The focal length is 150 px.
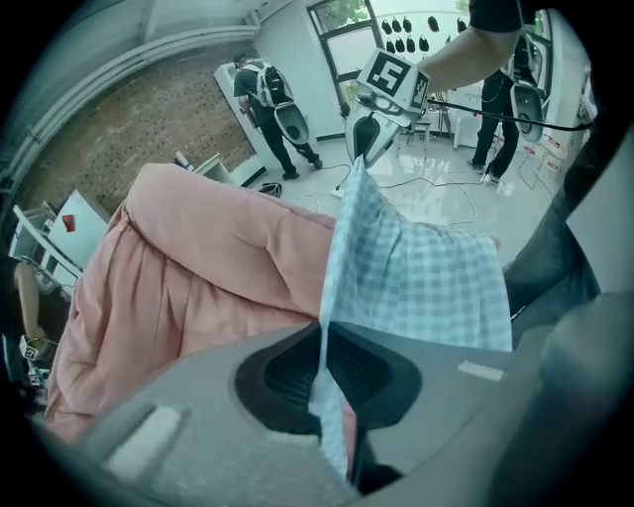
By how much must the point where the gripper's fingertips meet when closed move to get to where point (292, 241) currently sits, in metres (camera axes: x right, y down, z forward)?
(-0.052, -0.064, 0.122)

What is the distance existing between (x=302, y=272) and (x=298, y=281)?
0.028 metres

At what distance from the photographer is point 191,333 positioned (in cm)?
20.3

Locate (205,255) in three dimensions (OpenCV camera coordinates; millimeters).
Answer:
(-196, 14, 217)

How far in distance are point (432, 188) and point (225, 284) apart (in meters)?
1.549

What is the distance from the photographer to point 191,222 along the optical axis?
197 mm

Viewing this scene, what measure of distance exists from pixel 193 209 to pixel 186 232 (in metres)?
0.040

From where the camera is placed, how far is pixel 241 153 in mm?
2096

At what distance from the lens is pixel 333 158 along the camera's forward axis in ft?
6.293

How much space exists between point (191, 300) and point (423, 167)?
1.937 m

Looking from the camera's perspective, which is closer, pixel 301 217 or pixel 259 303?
pixel 301 217

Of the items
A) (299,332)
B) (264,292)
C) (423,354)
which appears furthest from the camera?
(264,292)

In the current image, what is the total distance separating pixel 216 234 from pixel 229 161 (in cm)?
258.3

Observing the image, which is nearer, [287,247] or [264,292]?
[287,247]

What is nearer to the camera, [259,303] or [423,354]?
[423,354]

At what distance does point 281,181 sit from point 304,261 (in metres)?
2.048

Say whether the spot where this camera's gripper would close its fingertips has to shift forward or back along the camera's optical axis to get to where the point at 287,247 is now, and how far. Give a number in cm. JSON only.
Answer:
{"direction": "forward", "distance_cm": 12.1}

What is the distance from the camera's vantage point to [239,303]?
10.21 inches

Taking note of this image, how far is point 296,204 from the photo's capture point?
4.923ft

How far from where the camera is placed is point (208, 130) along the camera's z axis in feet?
5.021

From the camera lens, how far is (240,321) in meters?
0.249

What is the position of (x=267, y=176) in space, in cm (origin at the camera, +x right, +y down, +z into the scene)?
(-87.8, -118.6, 227.8)

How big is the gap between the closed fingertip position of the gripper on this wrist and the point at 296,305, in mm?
217

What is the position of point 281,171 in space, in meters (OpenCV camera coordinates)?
(-0.623, -1.221, 2.207)

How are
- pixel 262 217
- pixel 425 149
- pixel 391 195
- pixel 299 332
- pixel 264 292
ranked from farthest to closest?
pixel 425 149 > pixel 391 195 > pixel 264 292 > pixel 262 217 > pixel 299 332

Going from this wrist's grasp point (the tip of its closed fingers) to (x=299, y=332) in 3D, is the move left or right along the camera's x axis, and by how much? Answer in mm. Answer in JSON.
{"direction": "left", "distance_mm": 21}

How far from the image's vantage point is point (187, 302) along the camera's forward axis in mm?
211
